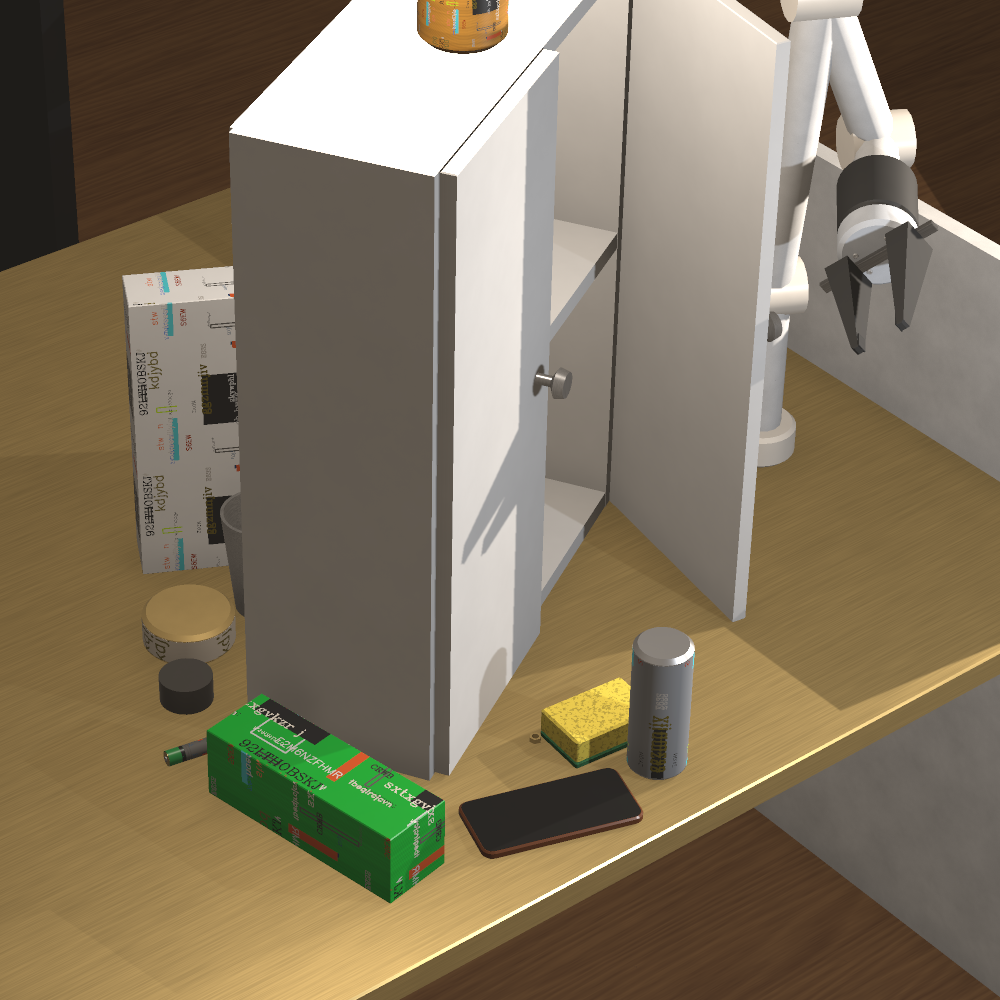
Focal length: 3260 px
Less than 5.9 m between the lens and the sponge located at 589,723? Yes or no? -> yes
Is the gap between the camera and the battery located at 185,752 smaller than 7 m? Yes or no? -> yes
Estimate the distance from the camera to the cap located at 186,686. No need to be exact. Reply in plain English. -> The cap located at 186,686 sits about 2.9 m away.
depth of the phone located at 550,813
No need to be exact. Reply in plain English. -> 2.8 m, roughly.
